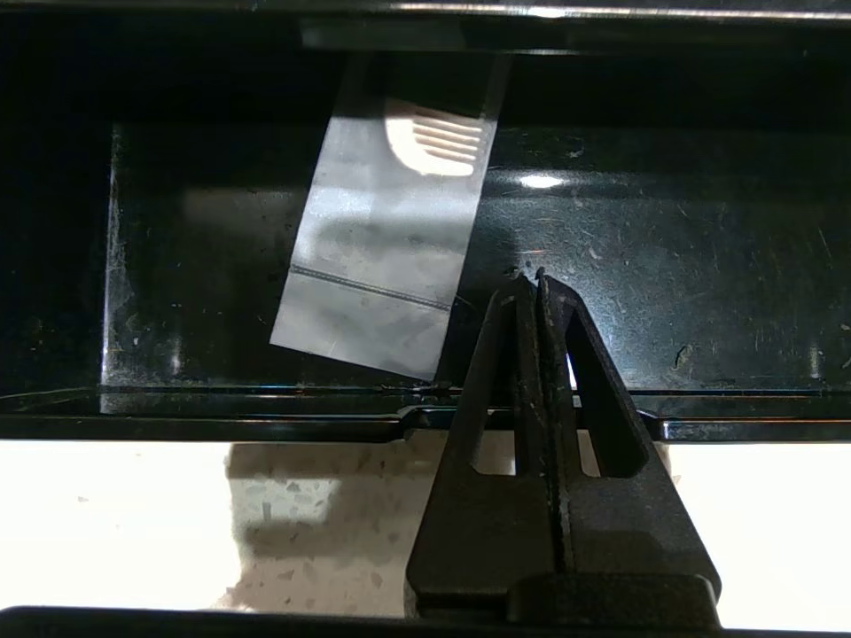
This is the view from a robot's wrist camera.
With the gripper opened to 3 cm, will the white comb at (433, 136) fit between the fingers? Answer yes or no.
Yes

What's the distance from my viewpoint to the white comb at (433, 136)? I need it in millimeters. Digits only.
132

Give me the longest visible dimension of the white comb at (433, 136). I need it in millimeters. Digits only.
22

